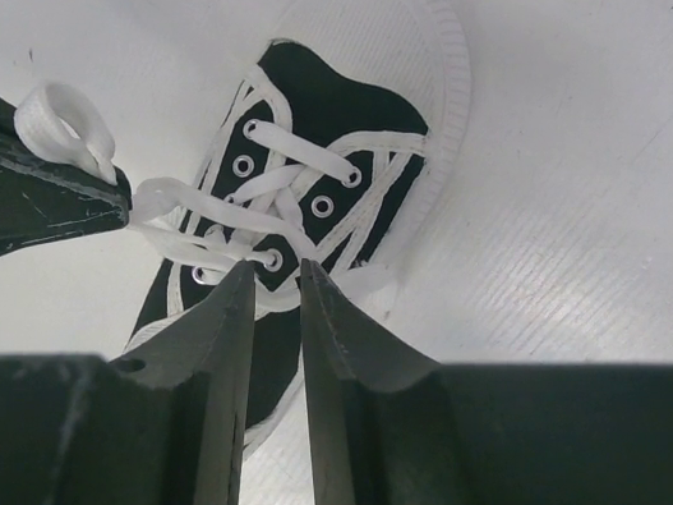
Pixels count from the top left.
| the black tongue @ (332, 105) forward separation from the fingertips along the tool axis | 7.6 centimetres. |
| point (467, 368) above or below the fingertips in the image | Below. |
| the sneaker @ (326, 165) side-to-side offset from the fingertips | Right 1.8 centimetres. |
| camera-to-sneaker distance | 19.0 centimetres. |
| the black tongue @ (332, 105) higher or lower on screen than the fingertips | Higher. |
